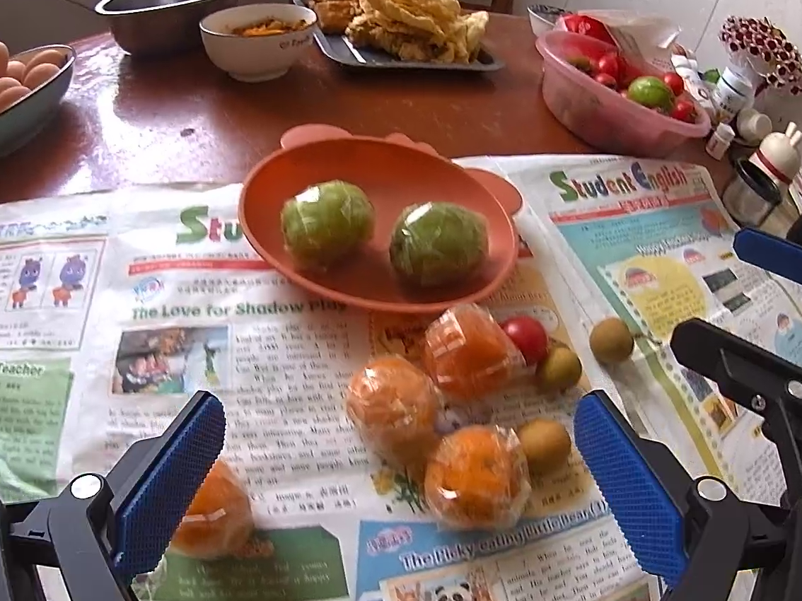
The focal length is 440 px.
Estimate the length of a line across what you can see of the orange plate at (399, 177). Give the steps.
Real size ≈ 15.5 cm
Opposite edges: (240, 202), (516, 248)
Size in the image = √((516 - 240)² + (248 - 202)²) = 280 px
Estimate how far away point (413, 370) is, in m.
0.176
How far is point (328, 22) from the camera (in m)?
0.472
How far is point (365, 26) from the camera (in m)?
0.439
